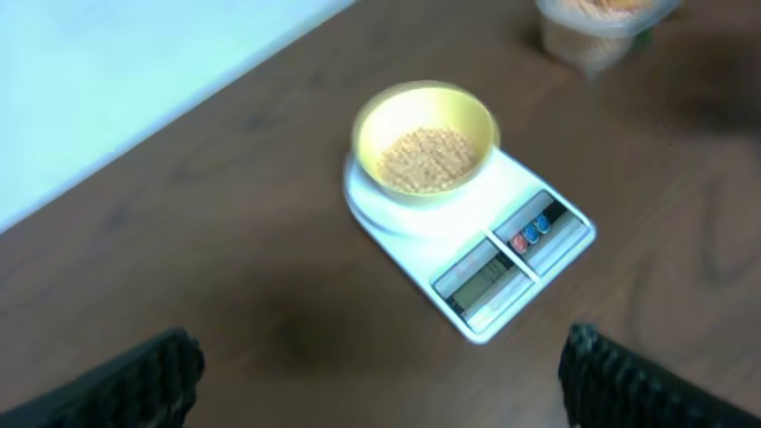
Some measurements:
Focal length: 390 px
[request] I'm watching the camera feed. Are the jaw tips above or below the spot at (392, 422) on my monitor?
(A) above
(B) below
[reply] A
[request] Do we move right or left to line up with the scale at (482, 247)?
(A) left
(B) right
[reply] B
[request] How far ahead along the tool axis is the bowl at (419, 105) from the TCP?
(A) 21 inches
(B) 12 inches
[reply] B
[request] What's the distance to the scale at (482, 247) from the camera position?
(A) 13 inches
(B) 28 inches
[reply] A
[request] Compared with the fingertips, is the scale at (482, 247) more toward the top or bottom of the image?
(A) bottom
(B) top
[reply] B
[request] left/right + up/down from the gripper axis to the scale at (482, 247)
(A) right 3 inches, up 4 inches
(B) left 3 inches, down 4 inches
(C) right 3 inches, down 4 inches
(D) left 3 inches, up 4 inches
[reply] C
